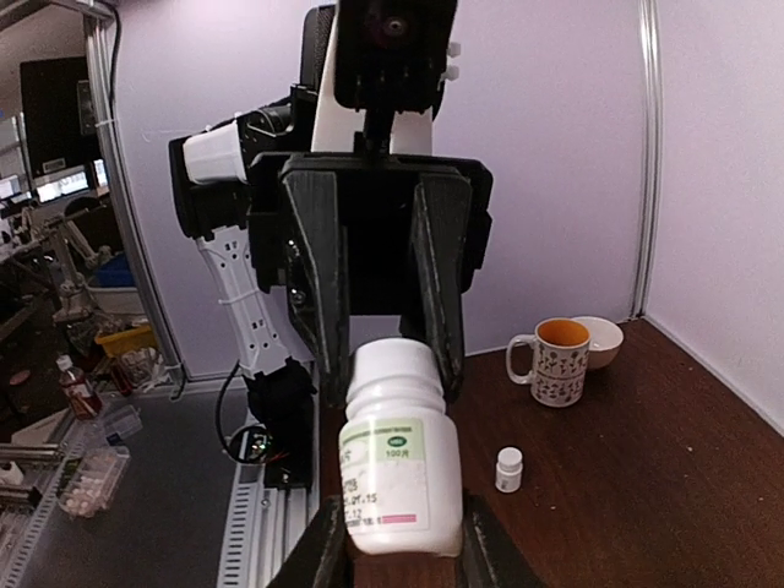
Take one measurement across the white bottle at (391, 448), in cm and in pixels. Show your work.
Physical size ≈ 2.7 cm
Endpoints: (339, 452), (457, 444)
Size in the image = √((457 - 339)² + (452 - 444)²) = 118 px
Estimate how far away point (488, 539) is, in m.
0.07
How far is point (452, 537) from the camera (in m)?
0.07
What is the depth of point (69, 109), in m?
0.57
